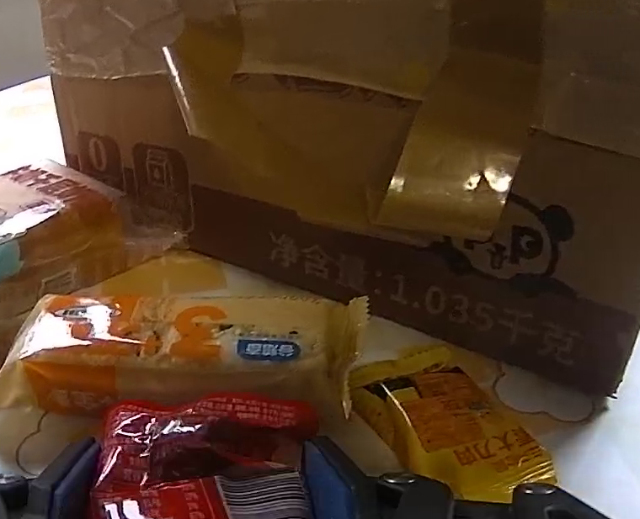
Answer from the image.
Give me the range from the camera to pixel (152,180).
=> Roughly 29.8 centimeters.
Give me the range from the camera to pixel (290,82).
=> Roughly 22.9 centimeters.
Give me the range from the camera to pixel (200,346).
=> Roughly 17.4 centimeters.
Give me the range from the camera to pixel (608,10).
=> Roughly 16.1 centimeters.
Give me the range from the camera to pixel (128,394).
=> Roughly 17.1 centimeters.
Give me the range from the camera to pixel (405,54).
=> Roughly 20.1 centimeters.
